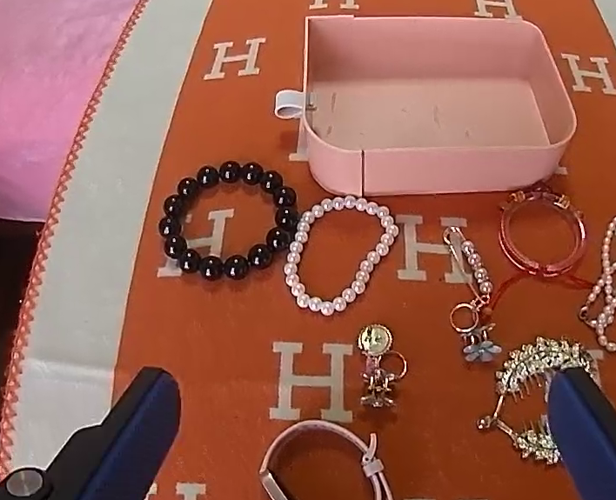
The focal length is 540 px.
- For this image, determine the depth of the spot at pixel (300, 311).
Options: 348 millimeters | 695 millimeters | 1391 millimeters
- 348 millimeters
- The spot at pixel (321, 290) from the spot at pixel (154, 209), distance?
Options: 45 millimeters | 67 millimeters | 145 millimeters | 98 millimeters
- 145 millimeters
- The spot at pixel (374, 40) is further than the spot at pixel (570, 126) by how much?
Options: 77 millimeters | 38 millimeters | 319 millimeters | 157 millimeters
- 77 millimeters
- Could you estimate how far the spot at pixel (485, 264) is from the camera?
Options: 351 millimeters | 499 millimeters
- 351 millimeters
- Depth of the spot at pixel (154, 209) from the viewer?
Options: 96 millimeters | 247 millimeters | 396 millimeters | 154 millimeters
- 396 millimeters
